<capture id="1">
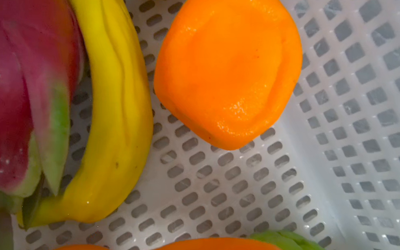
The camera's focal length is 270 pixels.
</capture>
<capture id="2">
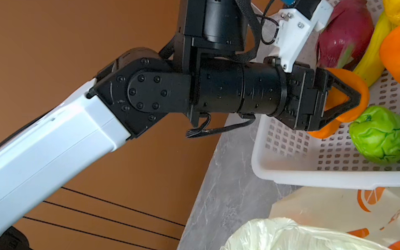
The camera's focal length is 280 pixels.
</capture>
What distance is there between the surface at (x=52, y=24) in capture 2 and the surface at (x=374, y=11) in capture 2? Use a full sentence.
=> The segment joining the surface at (x=52, y=24) in capture 2 and the surface at (x=374, y=11) in capture 2 has a length of 65.7 cm.
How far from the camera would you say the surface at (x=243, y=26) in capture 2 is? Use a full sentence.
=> The camera sees the surface at (x=243, y=26) in capture 2 at a depth of 26.8 cm.
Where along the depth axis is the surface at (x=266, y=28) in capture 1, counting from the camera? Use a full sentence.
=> The distance between the lens and the surface at (x=266, y=28) in capture 1 is 13.0 cm.
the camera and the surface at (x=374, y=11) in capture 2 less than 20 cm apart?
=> no
